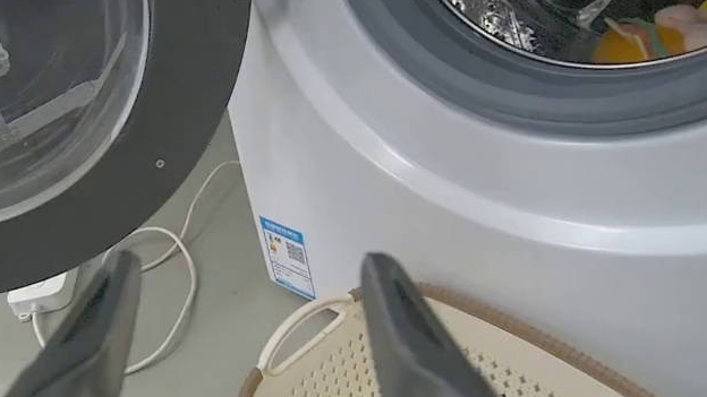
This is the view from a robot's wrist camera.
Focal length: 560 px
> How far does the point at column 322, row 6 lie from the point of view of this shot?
roughly 47.3 centimeters
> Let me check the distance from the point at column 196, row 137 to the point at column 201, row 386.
roughly 33.0 centimeters
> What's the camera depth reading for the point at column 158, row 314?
roughly 73.5 centimeters
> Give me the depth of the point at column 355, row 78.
roughly 49.2 centimeters
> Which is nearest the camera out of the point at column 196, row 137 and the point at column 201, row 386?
the point at column 196, row 137
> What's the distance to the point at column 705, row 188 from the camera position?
roughly 37.7 centimeters
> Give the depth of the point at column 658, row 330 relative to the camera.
roughly 42.9 centimeters
